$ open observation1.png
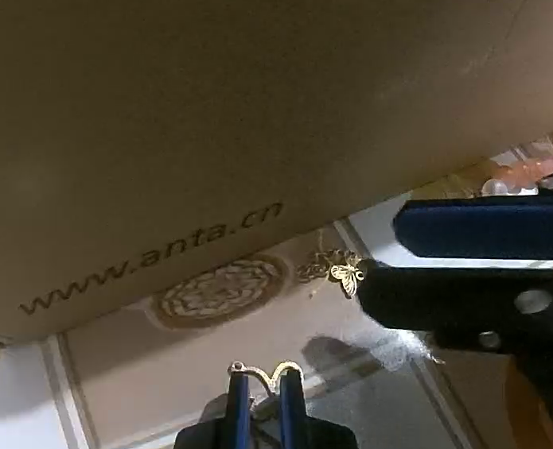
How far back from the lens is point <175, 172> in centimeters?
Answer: 9.9 cm.
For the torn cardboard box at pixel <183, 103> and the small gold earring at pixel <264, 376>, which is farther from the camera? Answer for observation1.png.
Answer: The small gold earring.
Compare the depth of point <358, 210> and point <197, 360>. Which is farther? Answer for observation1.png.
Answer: Point <358, 210>.
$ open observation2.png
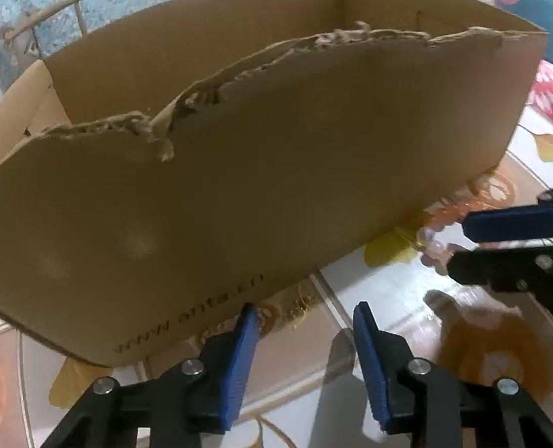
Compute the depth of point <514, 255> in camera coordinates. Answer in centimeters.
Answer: 9.1 cm.
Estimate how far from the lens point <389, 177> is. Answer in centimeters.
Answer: 11.7 cm.
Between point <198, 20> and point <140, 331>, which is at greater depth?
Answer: Point <198, 20>.
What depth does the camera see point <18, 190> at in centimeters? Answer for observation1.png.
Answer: 8.0 cm.
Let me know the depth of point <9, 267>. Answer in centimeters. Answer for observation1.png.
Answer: 9.4 cm.
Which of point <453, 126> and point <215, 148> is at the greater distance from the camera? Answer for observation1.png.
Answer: Point <453, 126>.
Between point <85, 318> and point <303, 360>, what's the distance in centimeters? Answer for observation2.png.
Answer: 8.8 cm.
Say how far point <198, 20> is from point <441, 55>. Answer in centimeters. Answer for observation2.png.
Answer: 21.7 cm.
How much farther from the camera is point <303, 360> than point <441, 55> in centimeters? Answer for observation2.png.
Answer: 4.2 cm.
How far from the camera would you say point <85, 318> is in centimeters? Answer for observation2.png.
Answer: 8.5 cm.
